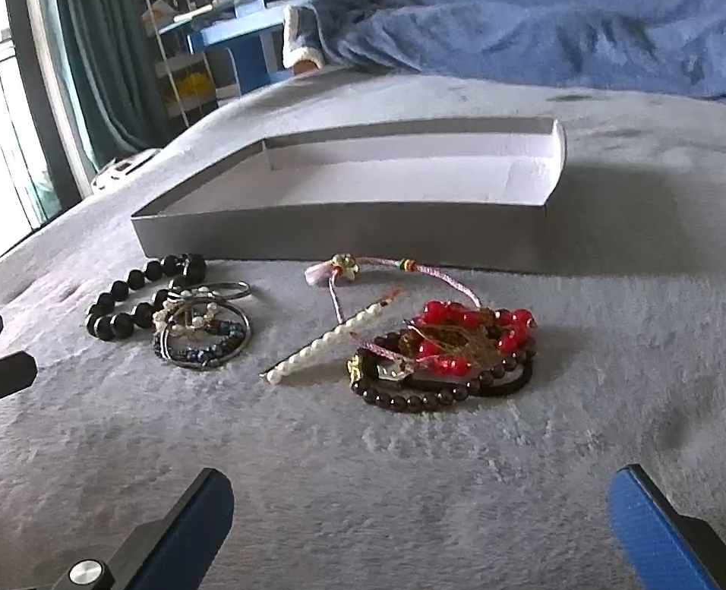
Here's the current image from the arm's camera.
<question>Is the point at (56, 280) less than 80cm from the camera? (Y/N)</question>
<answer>Y</answer>
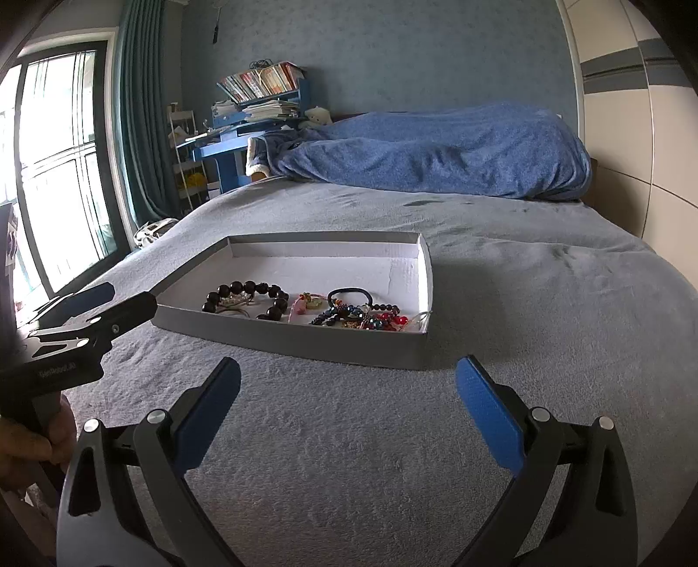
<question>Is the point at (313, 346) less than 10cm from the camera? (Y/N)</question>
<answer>N</answer>
